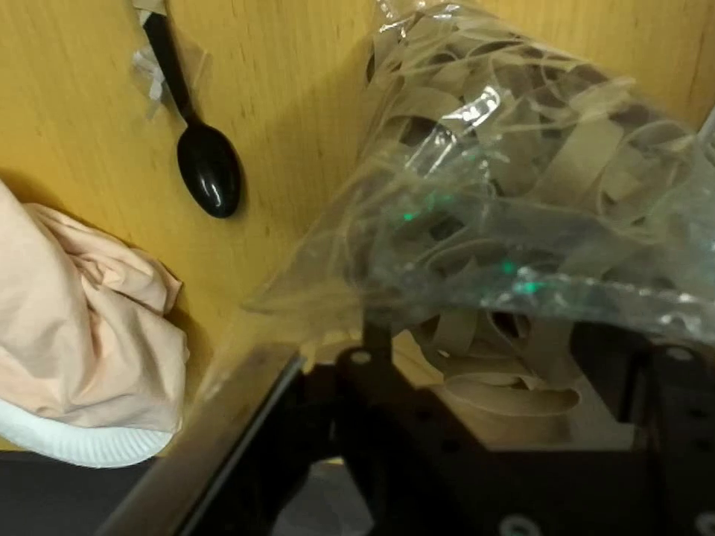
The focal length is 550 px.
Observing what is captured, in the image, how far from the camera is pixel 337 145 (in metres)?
0.326

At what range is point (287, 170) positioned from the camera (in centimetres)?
34.2

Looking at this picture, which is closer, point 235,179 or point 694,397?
point 694,397

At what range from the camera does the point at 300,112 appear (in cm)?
32.0

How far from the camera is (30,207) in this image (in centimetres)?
36.3

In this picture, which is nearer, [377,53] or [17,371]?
[377,53]

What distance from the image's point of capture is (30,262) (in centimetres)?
33.4

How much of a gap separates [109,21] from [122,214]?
0.124 m

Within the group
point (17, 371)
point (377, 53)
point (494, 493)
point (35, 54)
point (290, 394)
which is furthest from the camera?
point (17, 371)

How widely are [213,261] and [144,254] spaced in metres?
0.047

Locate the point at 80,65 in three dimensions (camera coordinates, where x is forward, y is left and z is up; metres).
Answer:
(0.328, 0.160, 0.118)

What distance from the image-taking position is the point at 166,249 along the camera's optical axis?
0.391 metres

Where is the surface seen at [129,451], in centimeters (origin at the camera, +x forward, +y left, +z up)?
(50.1, 20.3, -16.4)

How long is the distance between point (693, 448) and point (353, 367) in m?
0.061

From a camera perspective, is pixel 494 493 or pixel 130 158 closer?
pixel 494 493

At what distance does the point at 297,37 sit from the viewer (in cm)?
29.7

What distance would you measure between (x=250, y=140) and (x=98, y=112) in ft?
0.310

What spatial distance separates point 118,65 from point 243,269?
147 mm

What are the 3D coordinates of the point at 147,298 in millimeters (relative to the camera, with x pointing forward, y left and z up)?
(374, 139, -21)

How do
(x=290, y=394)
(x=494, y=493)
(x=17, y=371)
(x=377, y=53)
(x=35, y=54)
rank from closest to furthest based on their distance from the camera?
(x=494, y=493) → (x=290, y=394) → (x=377, y=53) → (x=35, y=54) → (x=17, y=371)

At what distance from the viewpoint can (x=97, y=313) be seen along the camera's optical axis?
1.192 ft

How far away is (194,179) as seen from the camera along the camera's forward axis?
336 millimetres

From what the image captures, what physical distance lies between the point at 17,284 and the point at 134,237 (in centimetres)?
7.8
